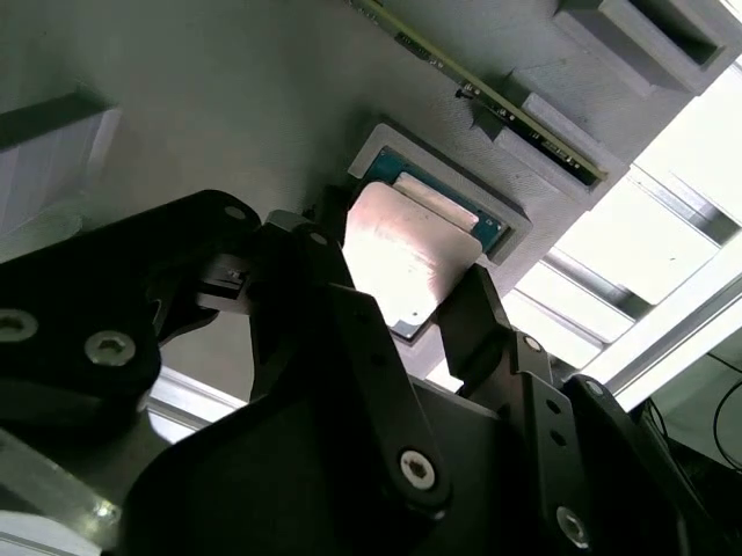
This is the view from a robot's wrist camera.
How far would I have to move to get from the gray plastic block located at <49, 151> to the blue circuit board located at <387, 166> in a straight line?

90 mm

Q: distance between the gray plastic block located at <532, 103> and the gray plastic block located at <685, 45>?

38 mm

